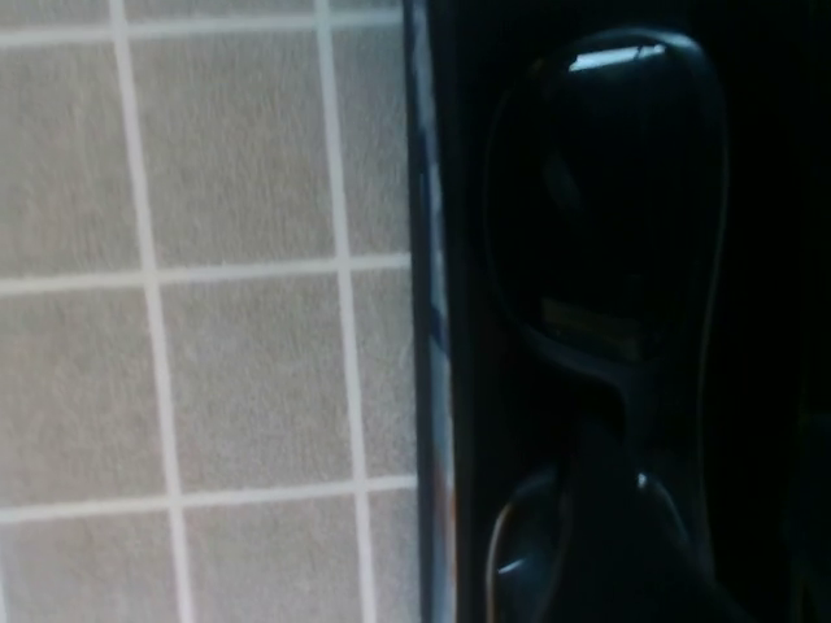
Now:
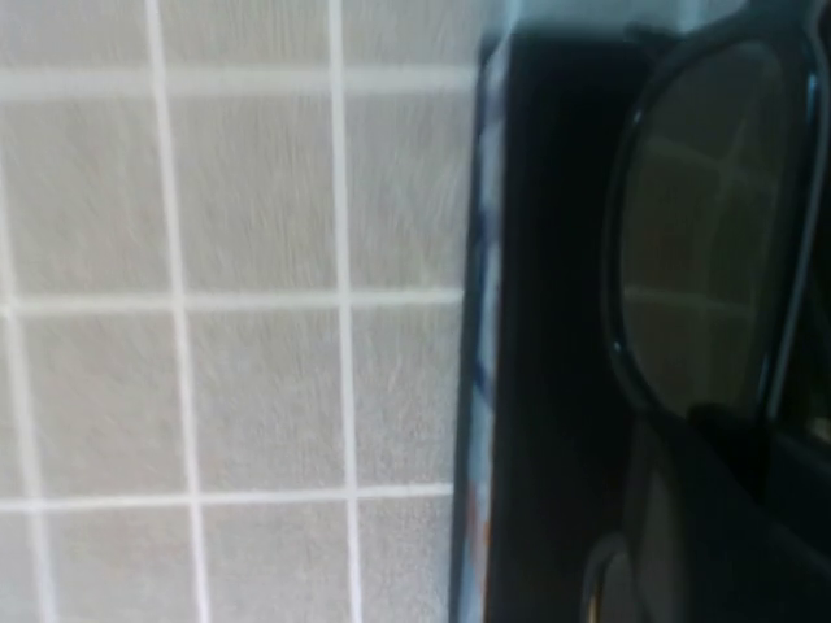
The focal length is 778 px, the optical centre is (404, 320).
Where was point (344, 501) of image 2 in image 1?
[352, 496]
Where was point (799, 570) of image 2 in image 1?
on the gripper
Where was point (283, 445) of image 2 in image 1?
[278, 436]
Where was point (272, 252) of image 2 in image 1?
[257, 212]
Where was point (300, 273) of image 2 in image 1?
[291, 235]
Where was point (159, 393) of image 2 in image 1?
[130, 382]
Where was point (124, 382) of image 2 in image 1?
[87, 370]
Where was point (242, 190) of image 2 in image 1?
[220, 139]
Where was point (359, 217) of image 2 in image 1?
[357, 168]
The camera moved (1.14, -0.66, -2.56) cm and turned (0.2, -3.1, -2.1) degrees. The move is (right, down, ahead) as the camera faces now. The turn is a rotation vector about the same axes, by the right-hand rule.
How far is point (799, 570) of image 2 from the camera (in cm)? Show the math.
Match in image 1: it moves with the camera, so can't triangulate
Depth by eye ≈ 4.8 cm
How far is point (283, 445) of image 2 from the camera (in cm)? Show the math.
Match in image 1: (278, 436)
Lens distortion: small
With the camera's turn undone = (278, 436) rotated by (-0.2, 3.1, 2.1) degrees = (317, 434)
Shift in x = 317 - 283 = 34 px
Pixels from centre = 317 - 404 = -87 px
Depth = (focal length * move right - pixels from centre * move ahead) / shift = (778 * 1.14 - (-87) * (-2.56)) / 34 = (886.92 - 222.72) / 34 = 664.2 / 34 = 19.5 cm
